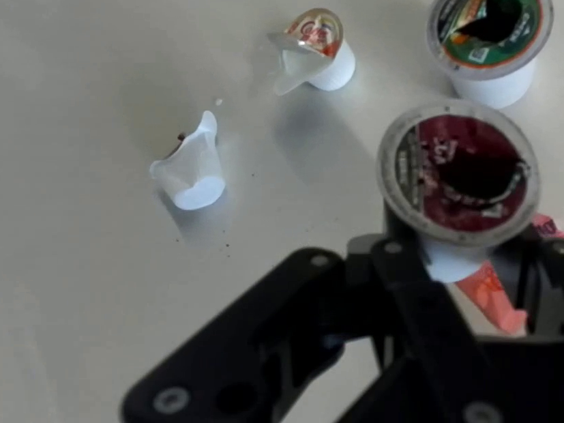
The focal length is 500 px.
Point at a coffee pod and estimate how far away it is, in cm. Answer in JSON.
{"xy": [490, 21], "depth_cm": 19.7}
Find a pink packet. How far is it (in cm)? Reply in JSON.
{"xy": [480, 285], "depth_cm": 20.9}
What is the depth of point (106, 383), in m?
0.25
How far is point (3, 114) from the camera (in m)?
0.33
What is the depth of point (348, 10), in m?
0.27
